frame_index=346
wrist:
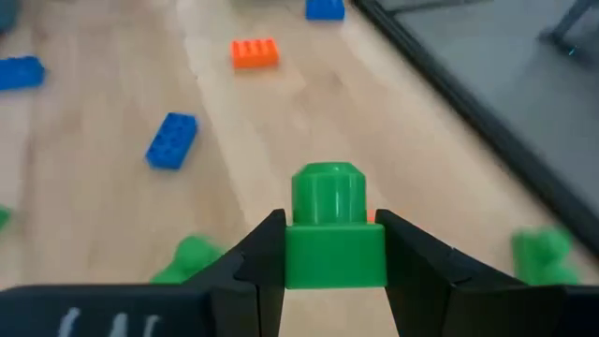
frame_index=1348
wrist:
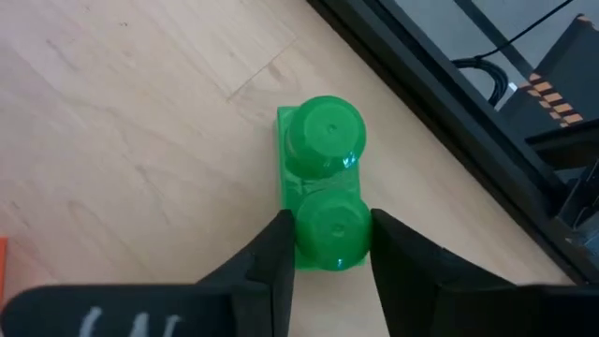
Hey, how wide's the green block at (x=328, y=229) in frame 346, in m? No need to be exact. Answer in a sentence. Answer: The green block at (x=328, y=229) in frame 346 is approximately 0.03 m in width.
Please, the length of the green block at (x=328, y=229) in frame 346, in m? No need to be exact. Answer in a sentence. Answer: The longest measurement of the green block at (x=328, y=229) in frame 346 is around 0.04 m.
